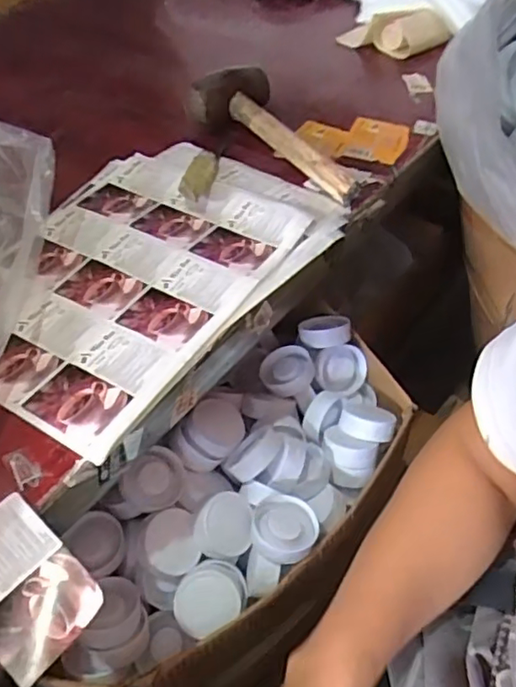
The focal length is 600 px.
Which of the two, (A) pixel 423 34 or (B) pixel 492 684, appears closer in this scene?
(B) pixel 492 684

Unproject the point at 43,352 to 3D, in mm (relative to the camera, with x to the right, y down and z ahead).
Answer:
(-192, 8, 539)

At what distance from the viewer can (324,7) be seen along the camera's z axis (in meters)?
1.066

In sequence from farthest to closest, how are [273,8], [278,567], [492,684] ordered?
[273,8]
[278,567]
[492,684]

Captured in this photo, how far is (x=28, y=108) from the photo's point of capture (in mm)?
923

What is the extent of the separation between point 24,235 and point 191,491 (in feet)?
1.081

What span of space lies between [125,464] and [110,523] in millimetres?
176

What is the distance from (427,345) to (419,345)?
0.065 feet

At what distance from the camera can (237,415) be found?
718 mm

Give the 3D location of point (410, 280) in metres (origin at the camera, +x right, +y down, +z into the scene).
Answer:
(0.311, -0.128, 1.220)

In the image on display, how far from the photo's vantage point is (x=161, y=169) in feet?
2.410

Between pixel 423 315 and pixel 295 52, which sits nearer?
pixel 295 52

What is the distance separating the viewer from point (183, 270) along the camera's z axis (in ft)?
1.981

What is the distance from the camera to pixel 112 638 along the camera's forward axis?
0.564m

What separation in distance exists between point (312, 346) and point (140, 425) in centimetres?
31.8

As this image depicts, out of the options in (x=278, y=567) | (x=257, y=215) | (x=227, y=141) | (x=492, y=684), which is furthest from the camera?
(x=227, y=141)

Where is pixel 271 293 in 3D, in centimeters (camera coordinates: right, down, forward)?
(1.3, -4.9, 59.0)

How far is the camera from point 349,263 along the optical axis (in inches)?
43.32

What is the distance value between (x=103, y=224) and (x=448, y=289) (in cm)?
84.3

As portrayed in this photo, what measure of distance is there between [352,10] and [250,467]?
0.851m

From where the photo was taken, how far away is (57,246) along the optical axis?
64.4cm

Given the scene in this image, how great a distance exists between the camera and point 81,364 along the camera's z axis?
526 mm

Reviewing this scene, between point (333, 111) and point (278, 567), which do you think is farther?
point (333, 111)
